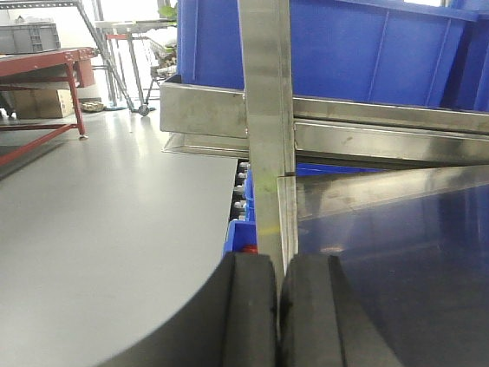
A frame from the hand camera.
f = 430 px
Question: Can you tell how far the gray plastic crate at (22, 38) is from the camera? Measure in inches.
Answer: 131.3

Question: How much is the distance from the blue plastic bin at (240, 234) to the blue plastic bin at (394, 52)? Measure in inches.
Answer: 22.3

